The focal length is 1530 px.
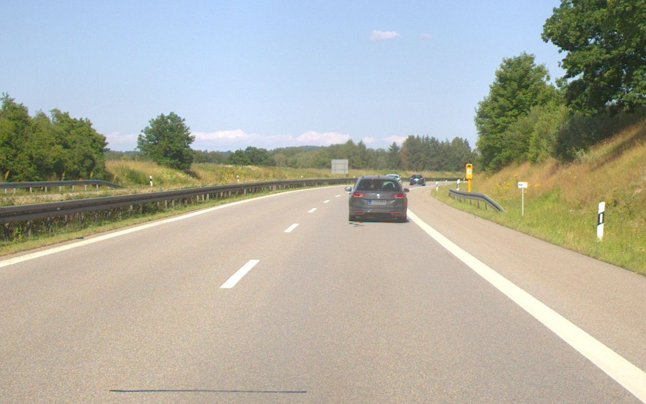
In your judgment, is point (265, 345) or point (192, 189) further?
point (192, 189)

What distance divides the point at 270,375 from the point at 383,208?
109ft

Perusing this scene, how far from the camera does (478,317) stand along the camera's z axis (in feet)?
51.8

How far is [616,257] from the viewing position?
27.2 metres

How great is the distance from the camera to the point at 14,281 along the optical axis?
19135 millimetres

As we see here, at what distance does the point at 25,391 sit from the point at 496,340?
515 cm

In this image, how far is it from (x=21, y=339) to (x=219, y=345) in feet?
5.62

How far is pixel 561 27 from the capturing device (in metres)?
76.6

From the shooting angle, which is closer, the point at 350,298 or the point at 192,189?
the point at 350,298

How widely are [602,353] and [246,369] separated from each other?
319 centimetres

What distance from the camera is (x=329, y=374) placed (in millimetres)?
11270

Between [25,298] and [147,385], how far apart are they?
6712mm

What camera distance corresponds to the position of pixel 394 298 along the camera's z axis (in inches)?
705

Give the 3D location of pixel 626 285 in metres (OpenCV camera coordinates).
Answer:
(4.18, 1.14, 20.96)

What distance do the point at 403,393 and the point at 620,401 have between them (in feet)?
4.77

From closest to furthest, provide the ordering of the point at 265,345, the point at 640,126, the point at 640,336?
the point at 265,345
the point at 640,336
the point at 640,126

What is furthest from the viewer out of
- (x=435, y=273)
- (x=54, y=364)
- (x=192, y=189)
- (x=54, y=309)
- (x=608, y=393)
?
(x=192, y=189)

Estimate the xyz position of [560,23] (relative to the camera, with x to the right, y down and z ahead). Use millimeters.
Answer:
(12083, -9022, 77391)

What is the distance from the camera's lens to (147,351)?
12465 millimetres

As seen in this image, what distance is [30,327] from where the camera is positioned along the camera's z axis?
14.0 metres

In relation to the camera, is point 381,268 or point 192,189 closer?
point 381,268

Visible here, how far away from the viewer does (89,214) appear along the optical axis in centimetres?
3802

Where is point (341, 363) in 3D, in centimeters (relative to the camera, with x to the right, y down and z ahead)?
(14, 126, 1201)
